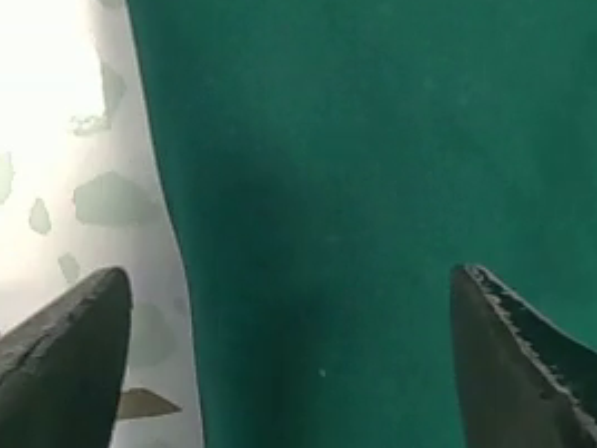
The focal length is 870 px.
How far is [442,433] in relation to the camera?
0.216 metres

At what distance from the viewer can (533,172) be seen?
22.6cm

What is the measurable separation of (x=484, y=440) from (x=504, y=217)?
0.369ft

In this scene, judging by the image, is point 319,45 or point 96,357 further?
point 319,45

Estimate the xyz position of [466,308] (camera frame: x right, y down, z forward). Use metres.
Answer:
(0.025, 0.012, 0.129)

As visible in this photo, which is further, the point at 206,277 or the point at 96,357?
the point at 206,277

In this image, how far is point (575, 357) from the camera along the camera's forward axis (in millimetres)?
101

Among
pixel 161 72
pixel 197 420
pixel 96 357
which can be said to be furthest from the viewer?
pixel 197 420

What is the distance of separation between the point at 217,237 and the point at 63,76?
0.054 meters

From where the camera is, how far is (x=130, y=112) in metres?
0.217

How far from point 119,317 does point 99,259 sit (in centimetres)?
7.9

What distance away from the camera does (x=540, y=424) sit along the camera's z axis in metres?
0.089

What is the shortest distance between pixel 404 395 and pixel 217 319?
0.049 meters

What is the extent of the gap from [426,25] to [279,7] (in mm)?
38

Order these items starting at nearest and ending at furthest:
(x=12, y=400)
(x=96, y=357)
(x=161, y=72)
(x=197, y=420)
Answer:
(x=12, y=400), (x=96, y=357), (x=161, y=72), (x=197, y=420)

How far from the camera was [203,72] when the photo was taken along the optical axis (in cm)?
20.2

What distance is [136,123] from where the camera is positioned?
0.217m

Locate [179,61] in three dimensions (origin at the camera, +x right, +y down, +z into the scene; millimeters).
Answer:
(-28, -38, 202)

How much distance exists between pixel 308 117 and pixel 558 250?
3.05 inches

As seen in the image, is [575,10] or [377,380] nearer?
[377,380]

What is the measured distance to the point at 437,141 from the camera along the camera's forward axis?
0.702 ft

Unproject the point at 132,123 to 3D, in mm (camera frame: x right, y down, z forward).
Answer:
(-41, -25, 217)

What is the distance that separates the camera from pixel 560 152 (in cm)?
22.9
